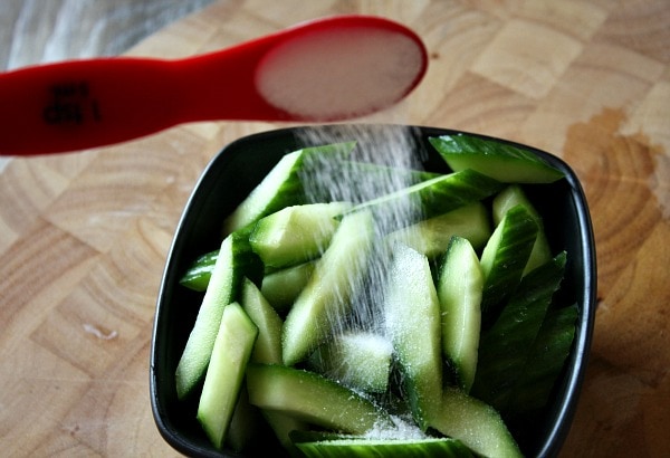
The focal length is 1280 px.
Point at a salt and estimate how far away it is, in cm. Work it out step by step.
Location: (338, 73)
Opposite edges: (256, 84), (421, 61)
Size in pixels = √((421 - 256)² + (84 - 61)²) = 167 px
Actual size ≈ 4.3 cm
Depth = focal length · actual size / size in pixels = 1280 · 4.3 / 167 = 33.0 cm
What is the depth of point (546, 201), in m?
0.317
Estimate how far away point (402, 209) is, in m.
0.306
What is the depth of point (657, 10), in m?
0.382
